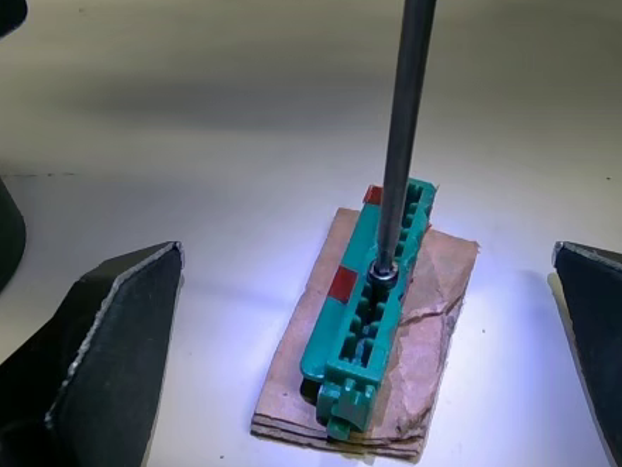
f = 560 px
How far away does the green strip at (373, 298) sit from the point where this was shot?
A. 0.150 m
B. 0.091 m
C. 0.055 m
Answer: B. 0.091 m
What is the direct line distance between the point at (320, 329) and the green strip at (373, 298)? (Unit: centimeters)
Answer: 1.0 cm.
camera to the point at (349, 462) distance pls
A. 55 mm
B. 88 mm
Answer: B. 88 mm
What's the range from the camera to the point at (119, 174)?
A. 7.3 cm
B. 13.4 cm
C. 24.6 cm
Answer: B. 13.4 cm
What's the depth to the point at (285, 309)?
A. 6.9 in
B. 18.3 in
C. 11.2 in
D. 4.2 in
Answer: D. 4.2 in
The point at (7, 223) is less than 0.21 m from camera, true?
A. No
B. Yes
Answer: B. Yes
